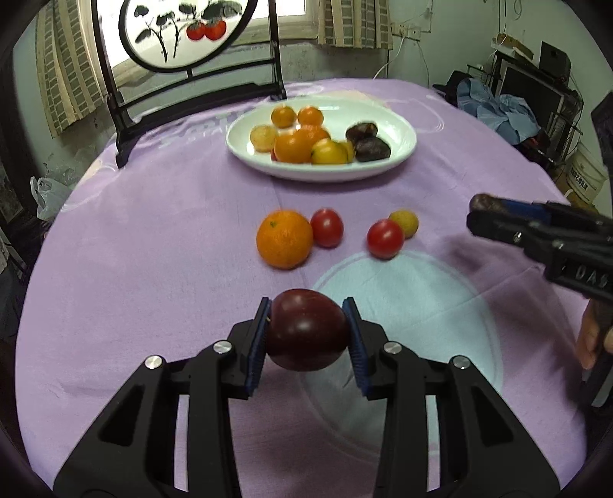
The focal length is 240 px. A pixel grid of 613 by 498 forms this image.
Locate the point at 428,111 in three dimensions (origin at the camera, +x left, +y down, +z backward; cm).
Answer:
(-24.5, -26.4, -37.3)

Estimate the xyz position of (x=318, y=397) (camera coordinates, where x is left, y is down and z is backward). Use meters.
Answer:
(-0.007, 0.094, -0.120)

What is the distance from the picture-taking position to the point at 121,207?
23.7cm

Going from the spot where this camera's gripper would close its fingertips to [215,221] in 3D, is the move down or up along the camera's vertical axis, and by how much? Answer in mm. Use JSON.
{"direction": "up", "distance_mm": 55}

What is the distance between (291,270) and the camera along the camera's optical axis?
18.0 centimetres

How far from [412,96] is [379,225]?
45.3 centimetres

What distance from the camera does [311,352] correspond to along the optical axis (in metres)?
0.087

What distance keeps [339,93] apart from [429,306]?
0.448m

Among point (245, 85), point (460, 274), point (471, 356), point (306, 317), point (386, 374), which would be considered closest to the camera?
point (386, 374)

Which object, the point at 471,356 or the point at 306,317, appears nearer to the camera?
the point at 306,317

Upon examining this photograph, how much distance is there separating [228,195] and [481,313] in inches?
10.50

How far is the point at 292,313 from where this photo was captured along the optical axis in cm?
9.1

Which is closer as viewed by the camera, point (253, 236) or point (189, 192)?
point (253, 236)

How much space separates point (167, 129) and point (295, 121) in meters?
0.283

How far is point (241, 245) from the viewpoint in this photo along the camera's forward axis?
0.197 m

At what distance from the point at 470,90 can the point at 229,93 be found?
1.100 metres

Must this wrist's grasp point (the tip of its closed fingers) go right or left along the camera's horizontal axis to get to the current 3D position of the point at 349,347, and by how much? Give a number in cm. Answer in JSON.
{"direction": "right", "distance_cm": 2.0}

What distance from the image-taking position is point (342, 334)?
0.310 feet

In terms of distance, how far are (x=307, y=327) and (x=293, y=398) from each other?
7.0 cm

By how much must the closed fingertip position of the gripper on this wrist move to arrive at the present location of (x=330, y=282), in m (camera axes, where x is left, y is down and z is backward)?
(-0.019, -0.005, -0.042)

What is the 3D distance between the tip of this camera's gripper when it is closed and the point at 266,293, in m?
0.048

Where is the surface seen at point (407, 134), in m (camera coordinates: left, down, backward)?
(-0.136, -0.146, -0.273)

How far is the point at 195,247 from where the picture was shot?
0.198m

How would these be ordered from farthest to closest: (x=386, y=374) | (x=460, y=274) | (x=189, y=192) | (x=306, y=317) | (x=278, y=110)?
(x=278, y=110) > (x=189, y=192) > (x=460, y=274) > (x=306, y=317) > (x=386, y=374)

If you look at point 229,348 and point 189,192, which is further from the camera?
point 189,192

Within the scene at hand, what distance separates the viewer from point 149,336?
0.465 ft

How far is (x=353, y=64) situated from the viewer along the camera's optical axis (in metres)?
0.871
